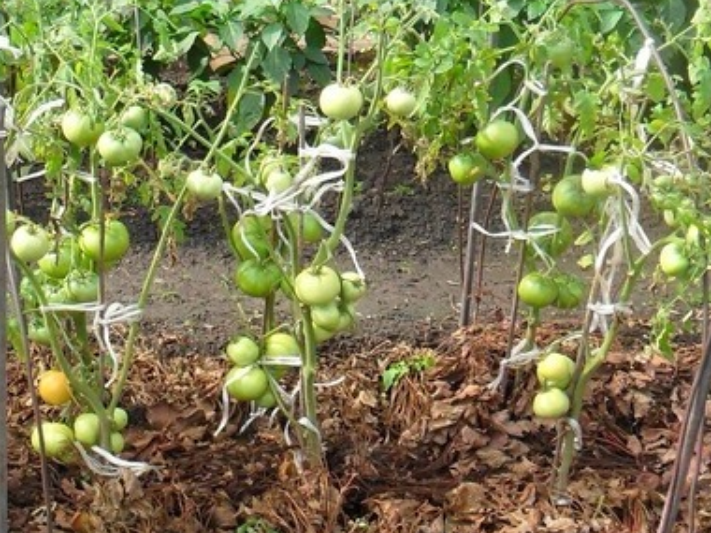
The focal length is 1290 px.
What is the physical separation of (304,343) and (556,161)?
247 centimetres

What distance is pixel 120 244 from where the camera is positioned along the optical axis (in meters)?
2.23

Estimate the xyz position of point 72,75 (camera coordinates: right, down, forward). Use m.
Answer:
(-0.45, -0.30, 2.05)

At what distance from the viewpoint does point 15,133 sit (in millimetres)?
2102

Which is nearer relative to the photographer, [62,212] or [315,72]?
[62,212]

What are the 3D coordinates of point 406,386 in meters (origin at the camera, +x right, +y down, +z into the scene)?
(0.12, 0.27, 2.91)

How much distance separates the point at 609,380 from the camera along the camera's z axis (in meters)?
2.95

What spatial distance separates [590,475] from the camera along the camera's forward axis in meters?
2.69

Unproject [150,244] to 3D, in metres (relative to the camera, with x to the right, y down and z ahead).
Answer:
(-0.64, -0.07, 4.05)

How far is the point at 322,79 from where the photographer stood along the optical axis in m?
3.79

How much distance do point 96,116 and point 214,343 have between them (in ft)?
4.34

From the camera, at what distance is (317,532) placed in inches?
95.9

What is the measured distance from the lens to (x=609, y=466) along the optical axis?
2.77 metres

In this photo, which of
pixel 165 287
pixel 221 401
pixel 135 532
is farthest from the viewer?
pixel 165 287

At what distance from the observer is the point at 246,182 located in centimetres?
239

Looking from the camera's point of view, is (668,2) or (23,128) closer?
(23,128)

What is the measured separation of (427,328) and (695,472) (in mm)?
1423

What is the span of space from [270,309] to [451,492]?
52 cm

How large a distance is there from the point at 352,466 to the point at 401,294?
1239 millimetres

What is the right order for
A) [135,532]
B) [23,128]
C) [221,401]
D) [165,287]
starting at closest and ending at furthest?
[23,128]
[135,532]
[221,401]
[165,287]

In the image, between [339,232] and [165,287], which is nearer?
[339,232]

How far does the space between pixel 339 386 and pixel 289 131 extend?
27.5 inches

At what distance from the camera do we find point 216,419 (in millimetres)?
2775
